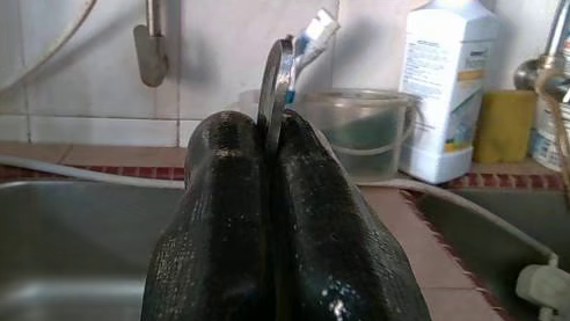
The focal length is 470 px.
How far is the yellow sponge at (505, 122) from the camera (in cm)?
59.4
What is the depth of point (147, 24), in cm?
53.4
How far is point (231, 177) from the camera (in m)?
0.071
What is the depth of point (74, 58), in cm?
56.9
